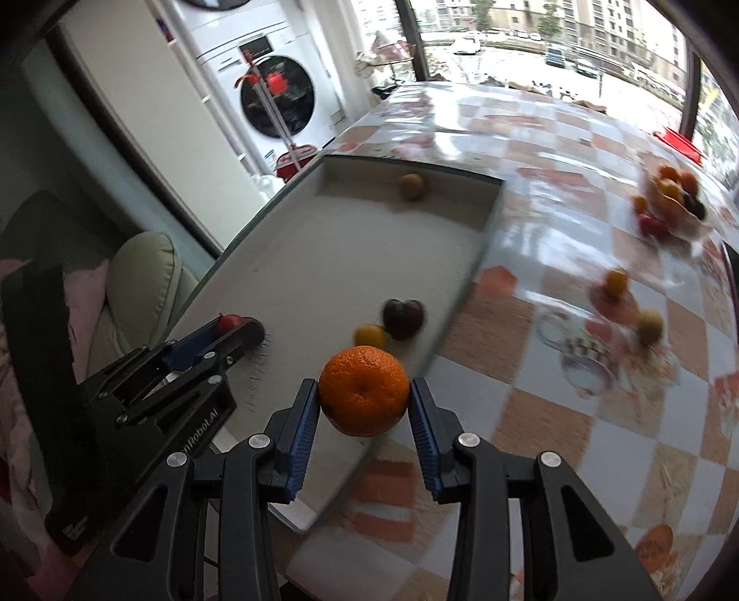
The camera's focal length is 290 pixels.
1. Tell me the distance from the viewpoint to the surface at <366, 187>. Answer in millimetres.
The depth is 284 millimetres.
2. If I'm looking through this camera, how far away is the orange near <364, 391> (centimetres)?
Depth: 10.4 centimetres.
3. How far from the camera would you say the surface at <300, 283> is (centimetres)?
Roughly 23.9 centimetres.
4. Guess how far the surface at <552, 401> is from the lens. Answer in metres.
Somewhere near 0.143 metres.
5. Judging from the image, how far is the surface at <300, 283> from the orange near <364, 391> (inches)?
About 6.1 inches.
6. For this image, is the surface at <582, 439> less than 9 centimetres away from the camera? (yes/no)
No.
